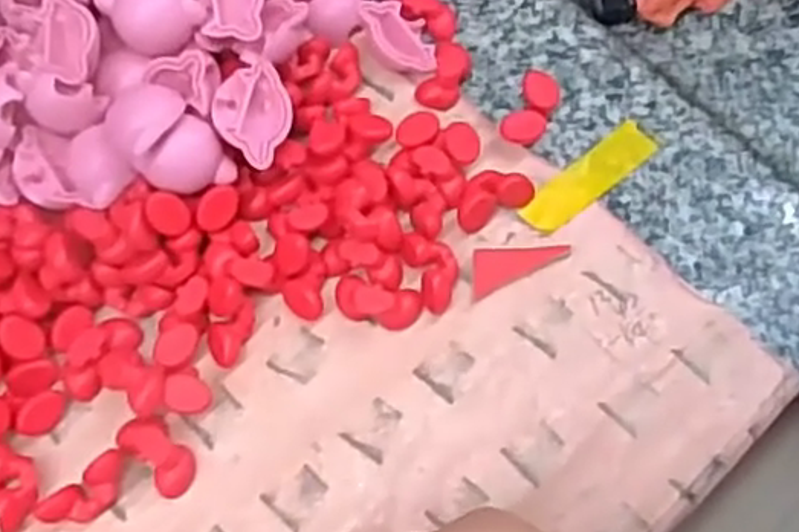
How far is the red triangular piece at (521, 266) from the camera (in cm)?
37.4
